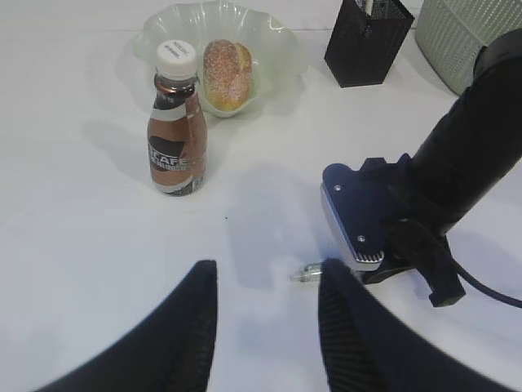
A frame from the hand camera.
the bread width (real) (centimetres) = 6.0
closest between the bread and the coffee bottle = coffee bottle
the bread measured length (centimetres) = 9.1
